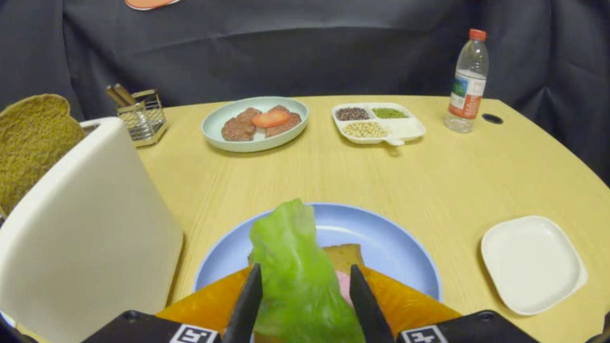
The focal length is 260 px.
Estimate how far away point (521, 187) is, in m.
0.31
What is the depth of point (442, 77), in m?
0.75
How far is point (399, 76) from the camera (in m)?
0.75
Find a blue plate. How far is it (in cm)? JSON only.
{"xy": [395, 256], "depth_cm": 21.6}
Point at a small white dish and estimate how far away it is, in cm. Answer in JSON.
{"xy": [264, 102], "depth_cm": 55.5}
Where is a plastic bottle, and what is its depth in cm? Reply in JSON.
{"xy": [473, 61], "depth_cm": 37.9}
